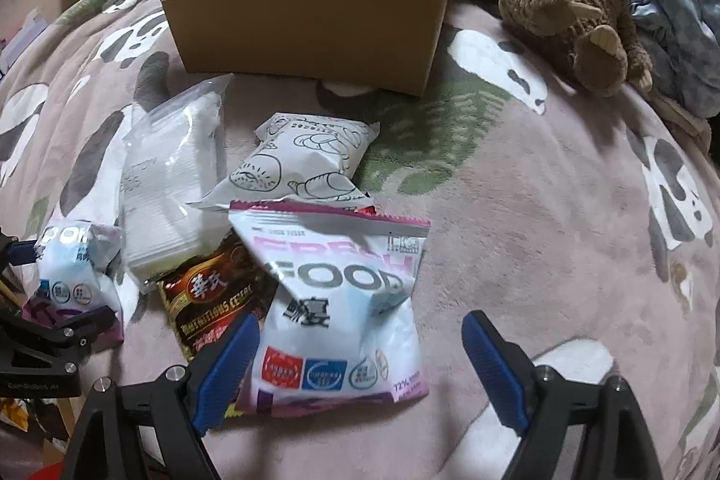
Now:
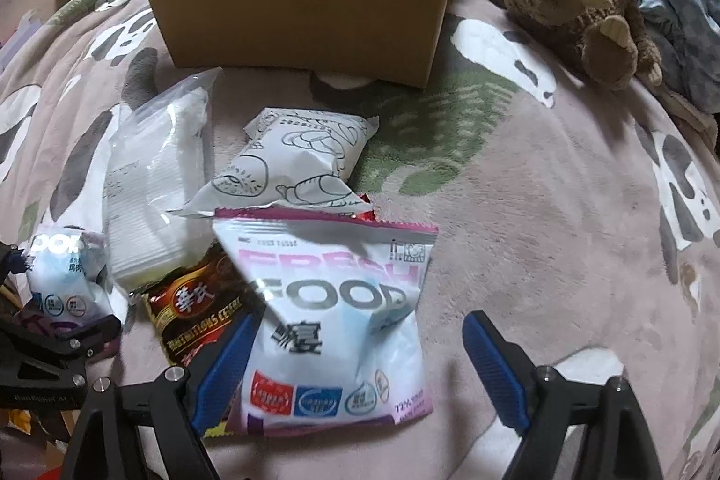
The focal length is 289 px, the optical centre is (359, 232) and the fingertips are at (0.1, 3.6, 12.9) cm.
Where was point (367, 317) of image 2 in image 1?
[369, 298]
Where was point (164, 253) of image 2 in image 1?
[180, 243]
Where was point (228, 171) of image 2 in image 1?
[244, 168]
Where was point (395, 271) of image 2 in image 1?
[392, 261]
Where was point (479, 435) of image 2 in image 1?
[473, 419]
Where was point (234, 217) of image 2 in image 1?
[248, 209]
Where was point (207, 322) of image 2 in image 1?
[219, 308]
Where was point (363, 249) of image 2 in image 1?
[364, 240]
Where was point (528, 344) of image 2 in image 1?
[518, 333]
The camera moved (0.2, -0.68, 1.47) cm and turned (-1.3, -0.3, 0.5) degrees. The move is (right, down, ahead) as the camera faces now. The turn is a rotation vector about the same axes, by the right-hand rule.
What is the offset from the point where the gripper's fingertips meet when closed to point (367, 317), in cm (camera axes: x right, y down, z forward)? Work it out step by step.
In image 1: (369, 298)
Lens distortion: small
With the camera's turn undone = (369, 298) rotated by (1.3, 0.3, -0.5) degrees = (371, 291)
Shift in y = 291 - 317 = -26 px
Pixels from centre = 291 - 232 = 59 px
Depth = (focal length × move down - pixels from centre × move ahead) / shift = (289 × (-0.68) - 59 × 1.47) / (-26) = (-196.52 - 86.73) / (-26) = -283.25 / (-26) = 10.9 cm
Right of the camera = (x - centre x) × depth / focal length = (367 - 359) × 10.9 / 289 = 0.3 cm
Down from the camera = (y - centre y) × depth / focal length = (317 - 232) × 10.9 / 289 = 3.2 cm
Offset = (right, down, depth) - fingertips = (0.3, 3.2, 10.9) - (0.1, 3.6, 12.9) = (0.2, -0.4, -2.0) cm
Would the fingertips close on that exact spot? yes
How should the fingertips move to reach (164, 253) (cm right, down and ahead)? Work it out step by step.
In image 1: (180, 243)
Lens distortion: too large to triangulate
Estimated depth ≈ 12.1 cm
Right of the camera ≈ -9.9 cm
Down from the camera ≈ 1.1 cm
Offset = (right, down, depth) - fingertips = (-9.9, 1.1, 12.1) - (0.1, 3.6, 12.9) = (-10.0, -2.5, -0.8) cm
Would the fingertips close on that exact spot? no
